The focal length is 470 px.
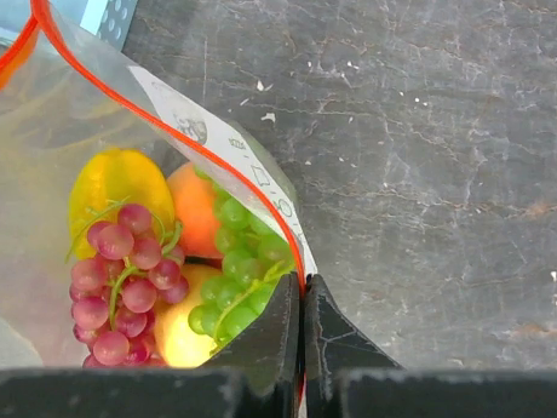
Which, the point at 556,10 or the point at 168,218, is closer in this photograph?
the point at 168,218

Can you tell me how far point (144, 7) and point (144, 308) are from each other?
23.4cm

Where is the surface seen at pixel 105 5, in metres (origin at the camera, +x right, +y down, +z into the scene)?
(-0.100, -0.118, 0.285)

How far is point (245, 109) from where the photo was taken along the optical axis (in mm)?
371

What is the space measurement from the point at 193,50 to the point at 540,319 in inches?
13.97

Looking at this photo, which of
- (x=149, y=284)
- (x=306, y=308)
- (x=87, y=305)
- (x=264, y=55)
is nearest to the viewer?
(x=306, y=308)

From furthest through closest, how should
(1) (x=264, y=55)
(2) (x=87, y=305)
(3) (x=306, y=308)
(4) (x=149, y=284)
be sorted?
(1) (x=264, y=55) > (4) (x=149, y=284) > (2) (x=87, y=305) > (3) (x=306, y=308)

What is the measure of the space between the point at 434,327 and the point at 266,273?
18.4 cm

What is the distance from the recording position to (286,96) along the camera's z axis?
372mm

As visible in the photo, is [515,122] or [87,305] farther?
[515,122]

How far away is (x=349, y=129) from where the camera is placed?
0.373 metres

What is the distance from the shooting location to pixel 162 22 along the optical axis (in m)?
0.370

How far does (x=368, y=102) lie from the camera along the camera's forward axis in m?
0.373

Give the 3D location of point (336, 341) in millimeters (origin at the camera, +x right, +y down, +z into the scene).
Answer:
(11, 26, 91)

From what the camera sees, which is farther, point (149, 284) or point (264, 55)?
point (264, 55)

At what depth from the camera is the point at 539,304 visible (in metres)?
0.376

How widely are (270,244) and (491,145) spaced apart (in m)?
0.218

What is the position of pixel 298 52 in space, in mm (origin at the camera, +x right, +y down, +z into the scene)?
(16, -121, 372)

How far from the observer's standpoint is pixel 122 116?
361 millimetres

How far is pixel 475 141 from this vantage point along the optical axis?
0.375 m

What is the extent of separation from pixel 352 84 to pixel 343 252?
13.3cm

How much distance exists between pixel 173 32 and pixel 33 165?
0.481 ft

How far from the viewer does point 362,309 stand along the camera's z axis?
14.70 inches
